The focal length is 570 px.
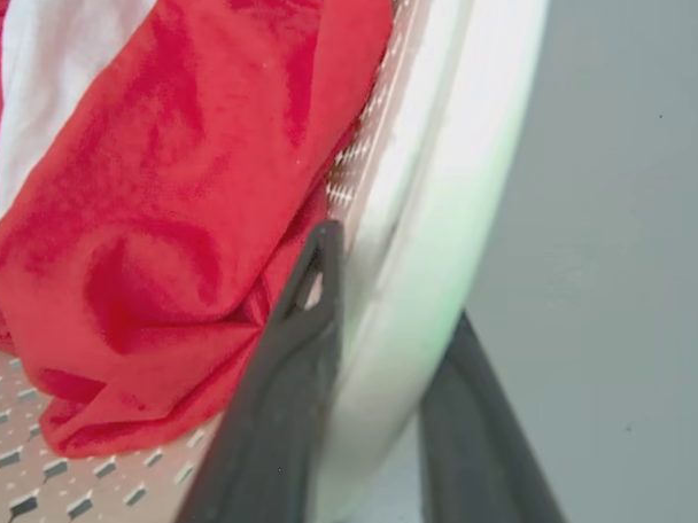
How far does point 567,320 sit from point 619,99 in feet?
0.61

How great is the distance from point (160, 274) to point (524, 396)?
31.6 cm

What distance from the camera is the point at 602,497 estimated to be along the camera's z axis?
16.49 inches

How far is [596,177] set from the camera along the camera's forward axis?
0.44 m

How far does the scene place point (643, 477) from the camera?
0.43 m

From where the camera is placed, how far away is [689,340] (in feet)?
1.44

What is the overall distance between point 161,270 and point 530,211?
1.051 feet

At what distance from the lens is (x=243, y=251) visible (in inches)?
7.56

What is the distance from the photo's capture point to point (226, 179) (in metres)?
0.20

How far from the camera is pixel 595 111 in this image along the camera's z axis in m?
0.44

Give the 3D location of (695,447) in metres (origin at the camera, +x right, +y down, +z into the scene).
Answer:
(0.262, 0.141, 0.434)

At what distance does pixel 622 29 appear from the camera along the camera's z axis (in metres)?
0.44

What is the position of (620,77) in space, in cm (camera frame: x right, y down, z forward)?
(22.1, -15.1, 44.3)

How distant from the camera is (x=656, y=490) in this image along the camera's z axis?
1.402 ft

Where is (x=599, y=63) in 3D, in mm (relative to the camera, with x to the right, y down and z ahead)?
(204, -162, 441)

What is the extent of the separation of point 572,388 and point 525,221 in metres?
0.13
